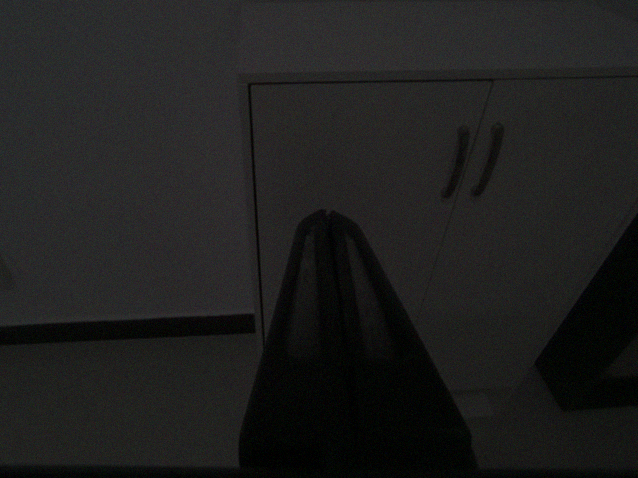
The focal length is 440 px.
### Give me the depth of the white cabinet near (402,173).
around 0.502 m

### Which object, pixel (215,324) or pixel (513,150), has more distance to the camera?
pixel (215,324)

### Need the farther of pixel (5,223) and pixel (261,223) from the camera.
pixel (5,223)

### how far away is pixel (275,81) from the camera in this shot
around 0.403 m

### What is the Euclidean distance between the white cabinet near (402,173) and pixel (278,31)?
around 0.210 m

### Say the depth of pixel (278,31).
around 0.486 m

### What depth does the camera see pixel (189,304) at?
around 1.011 m

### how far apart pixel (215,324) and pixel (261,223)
around 0.615 m

